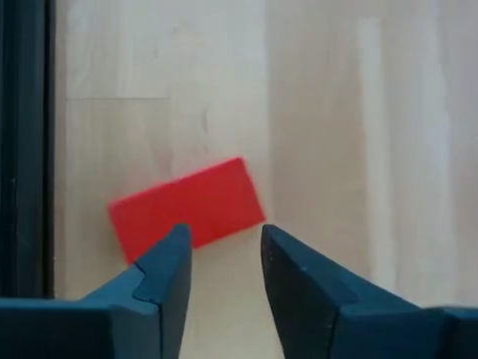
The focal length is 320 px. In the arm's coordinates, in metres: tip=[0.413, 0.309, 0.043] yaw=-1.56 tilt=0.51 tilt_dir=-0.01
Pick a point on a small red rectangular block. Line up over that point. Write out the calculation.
Small red rectangular block: pixel (209, 200)
Where the gripper would land: (222, 239)
Error right in the image ~ -0.005 m
Error up in the image ~ 0.016 m
Image right, in the arm's axes = (cos(yaw), sin(yaw)) = (cos(-1.56), sin(-1.56)) = (0.011, -1.000)
Image up, in the arm's axes = (-sin(yaw), cos(yaw)) = (1.000, 0.011)
Move = error right * image right + error up * image up = -0.005 * (0.011, -1.000) + 0.016 * (1.000, 0.011) = (0.016, 0.005) m
Goal = tip + move = (0.413, 0.309) + (0.016, 0.005) = (0.429, 0.314) m
Distance to move = sqrt(0.016**2 + 0.005**2) = 0.017 m
Already lined up (within 0.02 m)? 0.017 < 0.02, so yes
